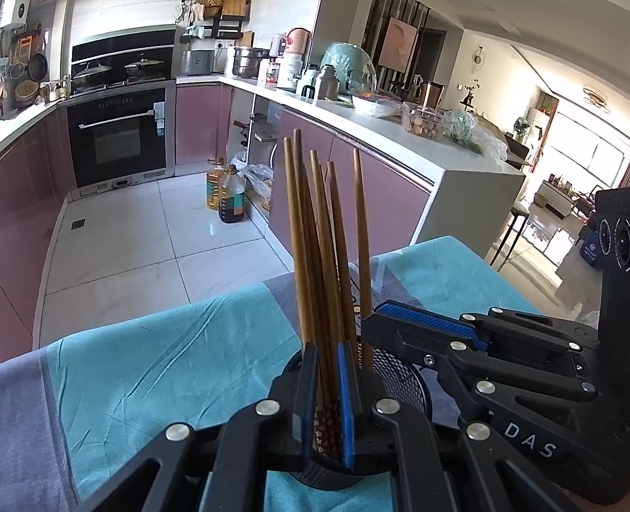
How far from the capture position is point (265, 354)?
10.06 inches

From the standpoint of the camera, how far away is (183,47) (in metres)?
1.788

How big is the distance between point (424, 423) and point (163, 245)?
1623mm

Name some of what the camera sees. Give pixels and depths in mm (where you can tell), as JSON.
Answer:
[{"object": "tiled kitchen floor", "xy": [143, 243], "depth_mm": 1421}, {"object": "black mesh holder", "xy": [401, 387]}]

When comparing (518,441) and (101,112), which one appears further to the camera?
(101,112)

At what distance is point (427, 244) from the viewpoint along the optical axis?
0.461m

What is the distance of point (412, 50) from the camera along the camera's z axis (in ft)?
9.453

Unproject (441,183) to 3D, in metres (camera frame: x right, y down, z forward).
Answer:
(0.278, -0.165, 0.600)

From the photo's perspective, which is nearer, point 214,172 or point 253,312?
point 253,312

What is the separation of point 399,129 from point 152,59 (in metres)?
2.012

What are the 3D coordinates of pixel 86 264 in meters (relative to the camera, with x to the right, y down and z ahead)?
(-1.214, 0.021, 1.214)

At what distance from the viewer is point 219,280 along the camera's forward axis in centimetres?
131.9

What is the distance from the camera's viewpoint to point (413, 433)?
0.204 ft

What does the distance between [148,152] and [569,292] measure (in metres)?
4.064

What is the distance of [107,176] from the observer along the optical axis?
1719 millimetres

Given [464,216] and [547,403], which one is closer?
[547,403]

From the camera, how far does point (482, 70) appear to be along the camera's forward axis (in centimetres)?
349.6

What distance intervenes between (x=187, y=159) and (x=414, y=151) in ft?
6.288
